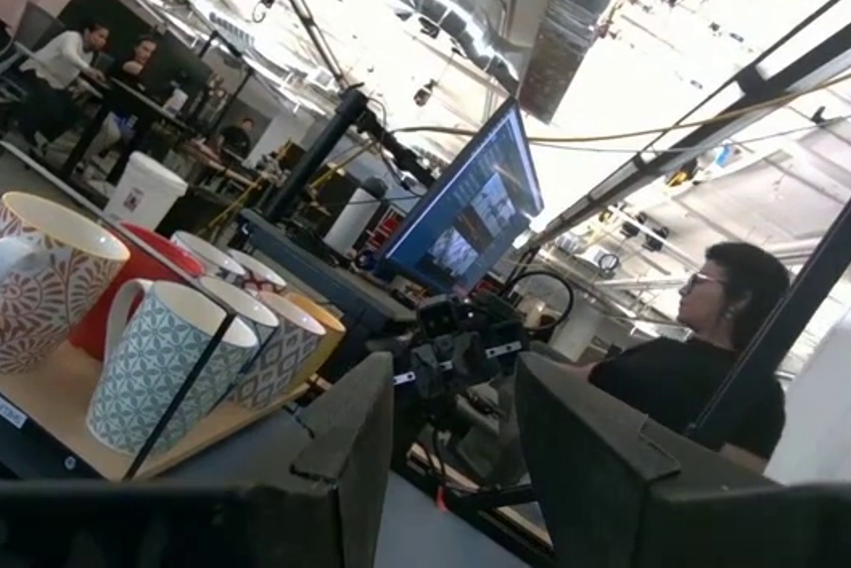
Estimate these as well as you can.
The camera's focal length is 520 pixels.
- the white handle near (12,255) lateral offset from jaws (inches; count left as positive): 10.1
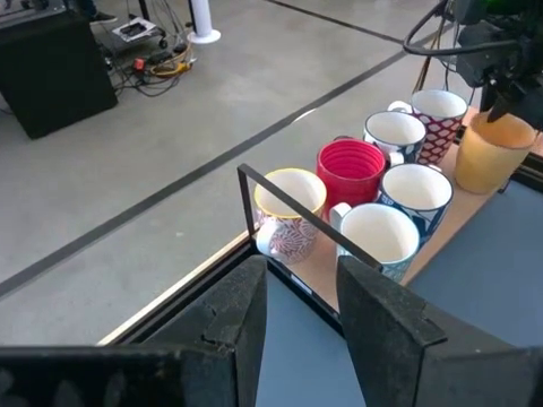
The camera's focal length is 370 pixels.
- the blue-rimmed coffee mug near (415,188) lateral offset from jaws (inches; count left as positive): -6.5
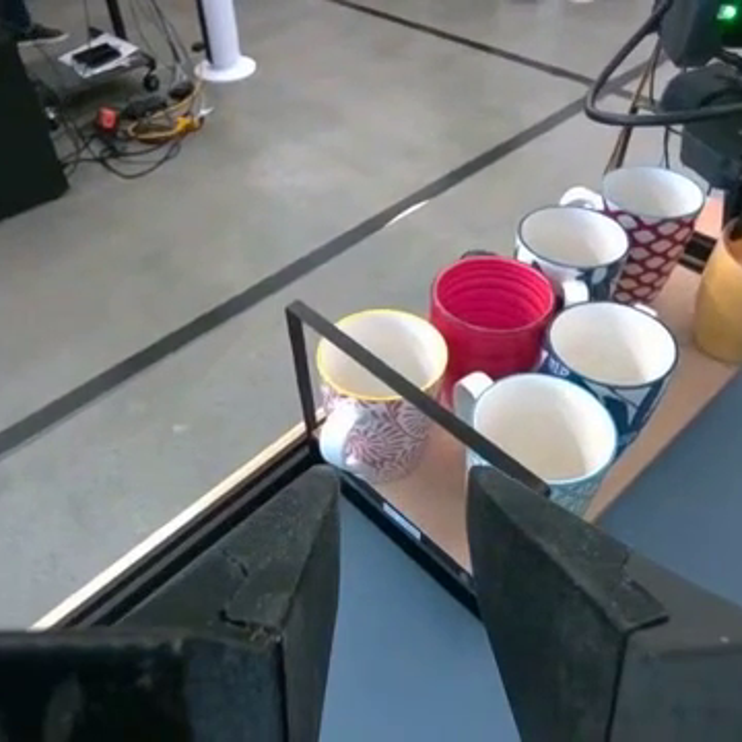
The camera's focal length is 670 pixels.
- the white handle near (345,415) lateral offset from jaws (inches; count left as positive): 0.4
